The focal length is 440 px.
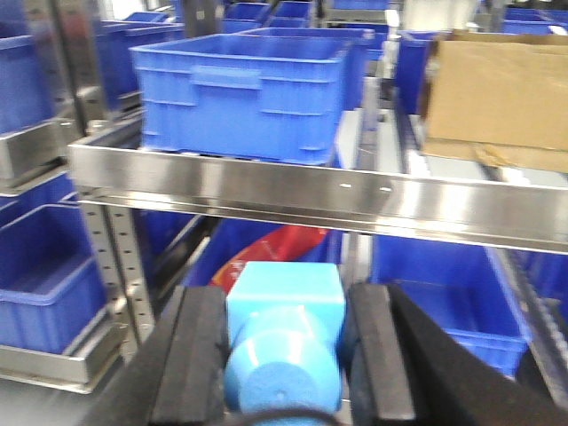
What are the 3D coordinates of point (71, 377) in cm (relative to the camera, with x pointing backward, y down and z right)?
(-107.3, 42.2, -49.8)

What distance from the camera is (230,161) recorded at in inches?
26.81

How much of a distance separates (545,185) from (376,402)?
2.376 ft

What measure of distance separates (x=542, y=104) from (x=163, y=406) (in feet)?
2.56

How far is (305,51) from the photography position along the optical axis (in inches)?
42.87

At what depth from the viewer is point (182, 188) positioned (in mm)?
718

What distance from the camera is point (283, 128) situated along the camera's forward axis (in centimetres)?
68.1

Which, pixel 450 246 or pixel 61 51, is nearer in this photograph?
pixel 61 51

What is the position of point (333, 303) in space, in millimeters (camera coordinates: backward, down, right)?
(-106, 25, 12)

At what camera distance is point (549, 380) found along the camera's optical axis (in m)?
0.99

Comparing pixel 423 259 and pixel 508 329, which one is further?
pixel 423 259

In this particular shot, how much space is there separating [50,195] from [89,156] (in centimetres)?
98.5

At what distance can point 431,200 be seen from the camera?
0.66 m

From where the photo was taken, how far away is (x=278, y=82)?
0.65m

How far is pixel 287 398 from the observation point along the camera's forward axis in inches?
3.61

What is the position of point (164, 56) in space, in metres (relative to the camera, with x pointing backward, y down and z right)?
(-0.680, -0.220, -0.177)

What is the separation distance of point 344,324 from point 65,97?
0.87 meters

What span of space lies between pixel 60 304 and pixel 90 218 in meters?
0.28

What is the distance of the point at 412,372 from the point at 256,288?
45 millimetres

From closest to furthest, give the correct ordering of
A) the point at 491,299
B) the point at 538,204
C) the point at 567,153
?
the point at 538,204
the point at 567,153
the point at 491,299

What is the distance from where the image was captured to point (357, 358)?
0.09 meters

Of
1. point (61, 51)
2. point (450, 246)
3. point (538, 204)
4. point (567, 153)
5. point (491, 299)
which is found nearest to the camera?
point (538, 204)
